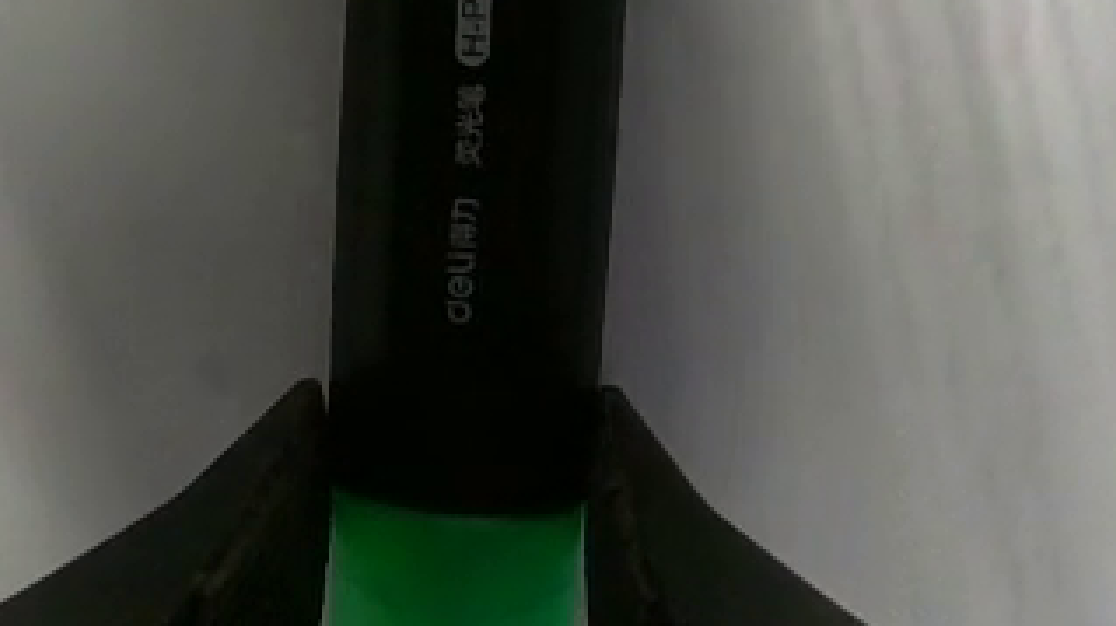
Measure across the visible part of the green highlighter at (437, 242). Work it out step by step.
Physical span: about 2.6 cm
Edges: (336, 236), (608, 253)
Span in pixels = sqrt((608 - 336)^2 + (253 - 236)^2) = 273 px
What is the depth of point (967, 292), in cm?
14.2
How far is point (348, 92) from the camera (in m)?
0.129
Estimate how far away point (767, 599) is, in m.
0.089
